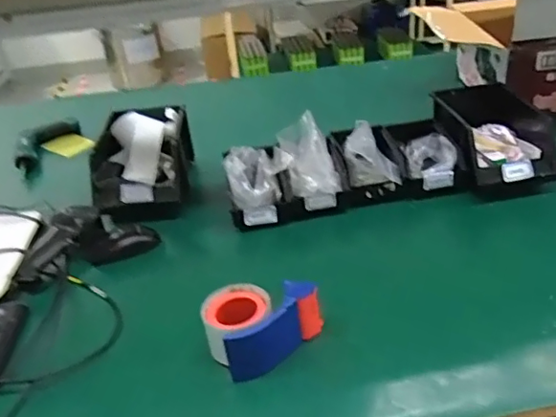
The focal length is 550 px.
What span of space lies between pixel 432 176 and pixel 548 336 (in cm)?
37.9

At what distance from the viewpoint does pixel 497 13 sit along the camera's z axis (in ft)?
4.841

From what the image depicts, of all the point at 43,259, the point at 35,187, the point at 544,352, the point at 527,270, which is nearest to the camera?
the point at 544,352

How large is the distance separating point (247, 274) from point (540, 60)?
81.6 cm

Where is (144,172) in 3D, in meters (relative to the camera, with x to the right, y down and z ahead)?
(-0.243, -0.066, 1.034)

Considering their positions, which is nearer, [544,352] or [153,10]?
[544,352]

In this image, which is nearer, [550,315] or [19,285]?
[550,315]

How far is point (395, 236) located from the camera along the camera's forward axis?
3.017ft

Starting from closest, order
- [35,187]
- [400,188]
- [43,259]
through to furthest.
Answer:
[43,259]
[400,188]
[35,187]

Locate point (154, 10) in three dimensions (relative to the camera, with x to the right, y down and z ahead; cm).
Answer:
(-18.4, -29.6, 84.3)

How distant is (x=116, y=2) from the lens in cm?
80.7

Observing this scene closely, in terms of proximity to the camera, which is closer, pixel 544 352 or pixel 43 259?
pixel 544 352

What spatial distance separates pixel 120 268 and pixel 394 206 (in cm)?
48.7

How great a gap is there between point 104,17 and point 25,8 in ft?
0.375

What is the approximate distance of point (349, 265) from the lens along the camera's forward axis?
0.861m

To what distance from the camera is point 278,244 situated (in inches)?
36.39

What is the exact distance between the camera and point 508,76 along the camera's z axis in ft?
3.985

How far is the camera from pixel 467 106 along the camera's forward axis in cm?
110.8

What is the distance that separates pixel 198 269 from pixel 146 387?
24.9 cm

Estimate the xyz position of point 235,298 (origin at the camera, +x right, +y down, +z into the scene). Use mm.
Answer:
(-55, 119, 733)

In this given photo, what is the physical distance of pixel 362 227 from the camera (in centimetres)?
93.7

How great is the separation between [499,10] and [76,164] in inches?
45.77

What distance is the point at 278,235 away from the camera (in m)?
0.943
